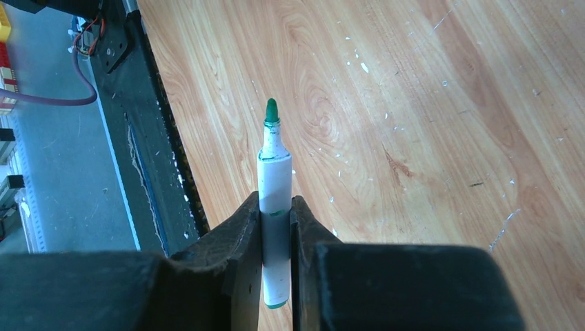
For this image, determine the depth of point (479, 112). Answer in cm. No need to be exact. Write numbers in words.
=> seventeen centimetres
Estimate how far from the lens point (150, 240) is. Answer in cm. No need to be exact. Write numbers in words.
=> thirty-seven centimetres
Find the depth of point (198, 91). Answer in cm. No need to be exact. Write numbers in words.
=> thirty-one centimetres
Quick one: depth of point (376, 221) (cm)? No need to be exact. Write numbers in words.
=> twenty-one centimetres
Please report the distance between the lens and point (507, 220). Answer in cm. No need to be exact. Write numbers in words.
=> seventeen centimetres
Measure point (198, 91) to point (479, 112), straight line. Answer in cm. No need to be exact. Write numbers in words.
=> twenty-five centimetres
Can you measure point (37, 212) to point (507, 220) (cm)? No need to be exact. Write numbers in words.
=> seventy-seven centimetres
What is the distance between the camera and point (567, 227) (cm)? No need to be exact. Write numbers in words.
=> fifteen centimetres
